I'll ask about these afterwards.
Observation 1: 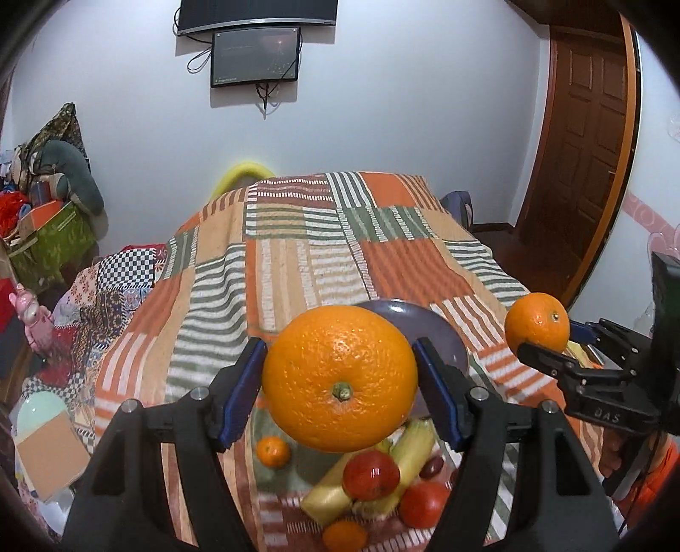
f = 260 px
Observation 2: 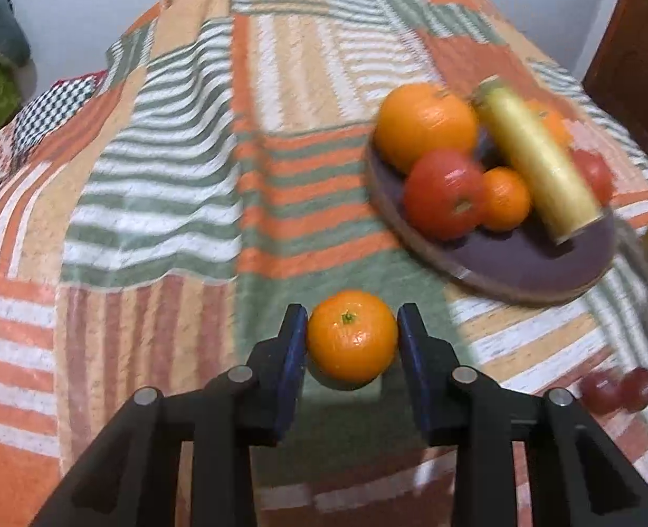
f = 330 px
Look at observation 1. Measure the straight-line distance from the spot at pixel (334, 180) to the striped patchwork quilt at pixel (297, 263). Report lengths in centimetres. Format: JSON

{"value_cm": 30.9}

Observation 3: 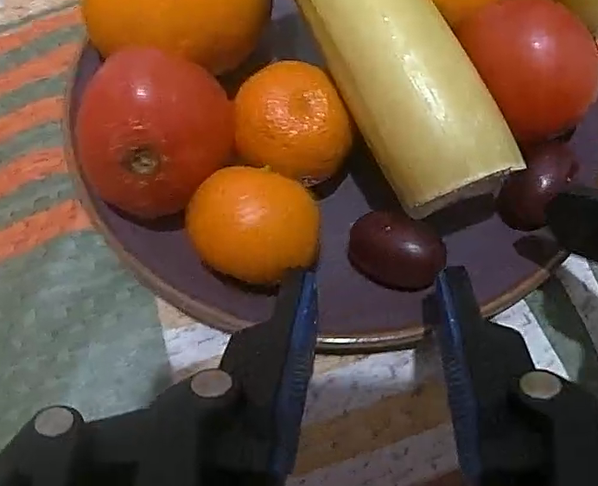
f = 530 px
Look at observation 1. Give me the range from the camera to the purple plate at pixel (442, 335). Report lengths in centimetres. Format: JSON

{"value_cm": 33.3}

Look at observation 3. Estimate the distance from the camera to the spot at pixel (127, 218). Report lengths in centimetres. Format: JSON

{"value_cm": 15.0}

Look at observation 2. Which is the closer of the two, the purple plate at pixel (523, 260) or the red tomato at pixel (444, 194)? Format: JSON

{"value": "red tomato"}

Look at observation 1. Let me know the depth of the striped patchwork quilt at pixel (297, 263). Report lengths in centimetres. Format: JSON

{"value_cm": 44.8}

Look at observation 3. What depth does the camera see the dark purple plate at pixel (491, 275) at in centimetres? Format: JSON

{"value_cm": 14.2}

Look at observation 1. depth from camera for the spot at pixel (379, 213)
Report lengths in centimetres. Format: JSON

{"value_cm": 59.0}

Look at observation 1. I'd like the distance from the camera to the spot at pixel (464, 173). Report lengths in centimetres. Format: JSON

{"value_cm": 157.6}

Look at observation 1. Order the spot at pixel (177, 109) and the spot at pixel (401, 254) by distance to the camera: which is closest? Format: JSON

{"value": "spot at pixel (401, 254)"}

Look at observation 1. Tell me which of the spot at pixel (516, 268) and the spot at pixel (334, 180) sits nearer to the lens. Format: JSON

{"value": "spot at pixel (334, 180)"}

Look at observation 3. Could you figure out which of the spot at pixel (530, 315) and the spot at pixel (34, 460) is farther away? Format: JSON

{"value": "spot at pixel (530, 315)"}

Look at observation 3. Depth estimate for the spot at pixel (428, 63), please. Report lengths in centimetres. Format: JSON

{"value_cm": 12.7}

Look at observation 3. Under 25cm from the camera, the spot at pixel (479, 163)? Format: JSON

{"value": true}

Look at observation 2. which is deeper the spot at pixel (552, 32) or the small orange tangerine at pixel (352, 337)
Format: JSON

{"value": "spot at pixel (552, 32)"}

